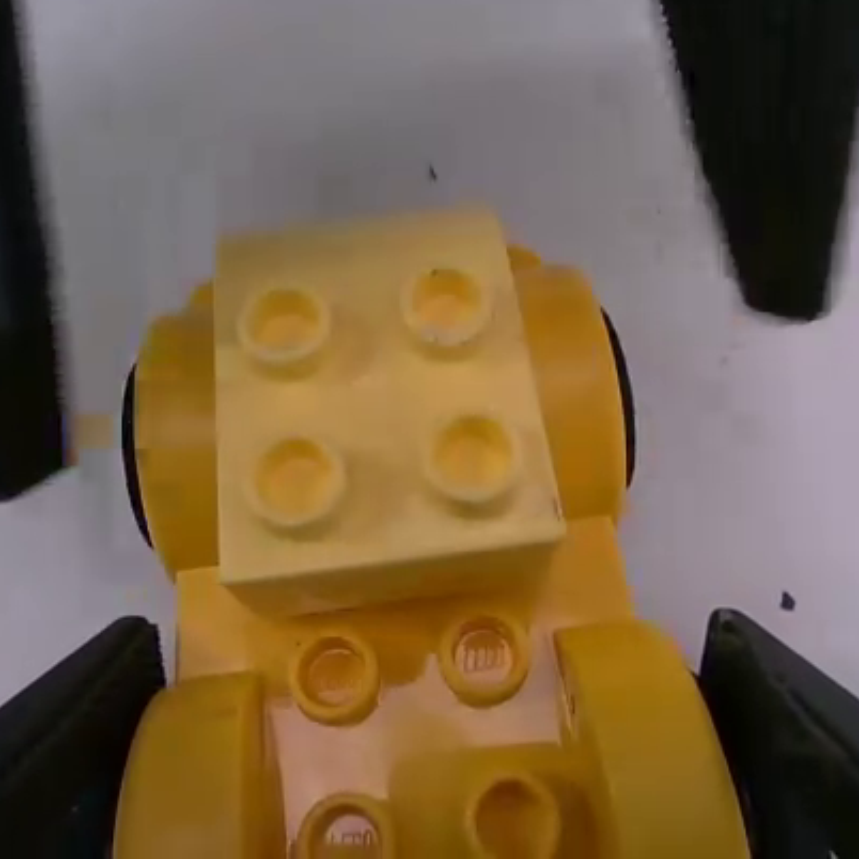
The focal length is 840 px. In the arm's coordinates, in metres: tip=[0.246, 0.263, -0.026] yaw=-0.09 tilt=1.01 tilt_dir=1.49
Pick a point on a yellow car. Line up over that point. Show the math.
Yellow car: pixel (383, 477)
Where the gripper would land: (429, 663)
Error right in the image ≈ -0.003 m
Error up in the image ≈ 0.012 m
Image right, in the arm's axes = (cos(yaw), sin(yaw)) = (cos(-0.09), sin(-0.09)) = (0.996, -0.090)
Image up, in the arm's axes = (-sin(yaw), cos(yaw)) = (0.090, 0.996)
Move = error right × image right + error up × image up = -0.003 × (0.996, -0.090) + 0.012 × (0.090, 0.996) = (-0.002, 0.012) m
Target = tip + move = (0.246, 0.263) + (-0.002, 0.012) = (0.244, 0.275) m
Distance to move = √((-0.002)² + 0.012²) = 0.012 m
Already lined up (within 0.02 m)? 0.012 < 0.02, so yes
